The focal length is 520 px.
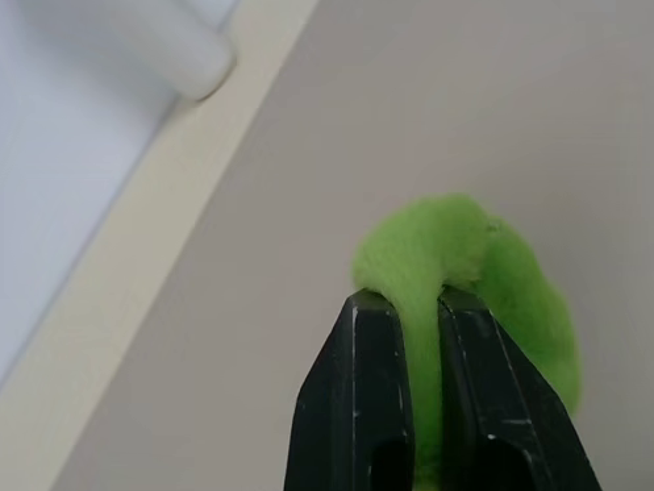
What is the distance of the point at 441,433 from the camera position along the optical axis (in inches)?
2.84

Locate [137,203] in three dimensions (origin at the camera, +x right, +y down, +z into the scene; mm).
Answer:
(-190, -42, 538)

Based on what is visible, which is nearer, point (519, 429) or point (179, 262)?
point (519, 429)

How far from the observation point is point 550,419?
6.3 cm

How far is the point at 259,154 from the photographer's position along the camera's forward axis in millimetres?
410

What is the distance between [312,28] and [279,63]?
0.143 feet

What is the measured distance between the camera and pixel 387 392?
65mm

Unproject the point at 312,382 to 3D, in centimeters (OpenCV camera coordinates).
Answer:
(-0.2, 1.8, 6.9)

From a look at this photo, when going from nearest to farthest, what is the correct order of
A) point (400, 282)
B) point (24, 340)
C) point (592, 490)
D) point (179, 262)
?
point (592, 490) < point (400, 282) < point (179, 262) < point (24, 340)

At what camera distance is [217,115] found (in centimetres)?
51.7

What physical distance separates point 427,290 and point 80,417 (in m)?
0.367

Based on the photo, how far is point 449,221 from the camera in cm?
9.8

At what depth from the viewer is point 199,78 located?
1.782ft

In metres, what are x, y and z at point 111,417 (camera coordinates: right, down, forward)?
(-0.142, 0.114, 0.350)

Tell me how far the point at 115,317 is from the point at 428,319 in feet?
1.290

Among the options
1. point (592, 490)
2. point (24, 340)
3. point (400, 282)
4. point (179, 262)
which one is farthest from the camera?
point (24, 340)

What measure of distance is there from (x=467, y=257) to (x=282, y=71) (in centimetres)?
41.1

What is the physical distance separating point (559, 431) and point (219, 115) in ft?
1.623

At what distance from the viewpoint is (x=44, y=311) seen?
52.3 centimetres

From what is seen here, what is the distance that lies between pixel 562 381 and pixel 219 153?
40.5 centimetres

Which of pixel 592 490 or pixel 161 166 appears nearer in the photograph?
pixel 592 490

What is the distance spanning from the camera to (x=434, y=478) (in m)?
0.071
